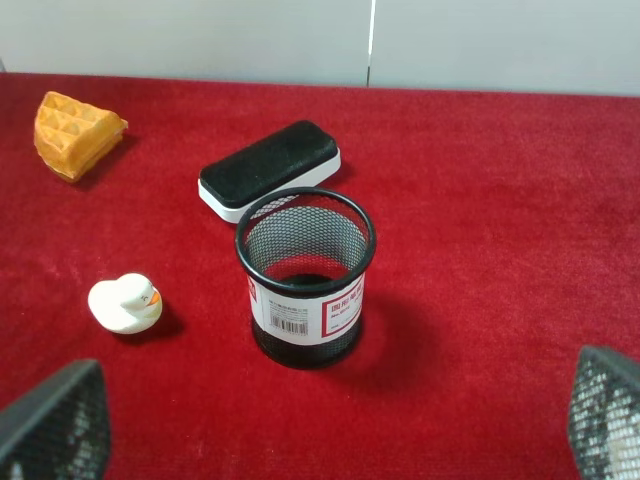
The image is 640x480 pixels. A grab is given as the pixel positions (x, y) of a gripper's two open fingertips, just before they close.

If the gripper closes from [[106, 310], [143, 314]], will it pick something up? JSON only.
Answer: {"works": false, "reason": "too_narrow"}

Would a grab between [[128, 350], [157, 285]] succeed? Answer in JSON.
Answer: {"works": true}

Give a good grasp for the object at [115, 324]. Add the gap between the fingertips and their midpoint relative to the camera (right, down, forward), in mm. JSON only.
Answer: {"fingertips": [[90, 358], [161, 273]], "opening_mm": 83, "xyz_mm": [-140, 52, 444]}

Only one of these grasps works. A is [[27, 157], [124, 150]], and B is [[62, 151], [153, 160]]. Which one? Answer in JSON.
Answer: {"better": "A", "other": "finger_hits_object"}

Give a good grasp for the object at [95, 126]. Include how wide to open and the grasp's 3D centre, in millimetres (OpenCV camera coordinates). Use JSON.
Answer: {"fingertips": [[32, 139], [118, 152]], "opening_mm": 89, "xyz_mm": [-231, -92, 577]}

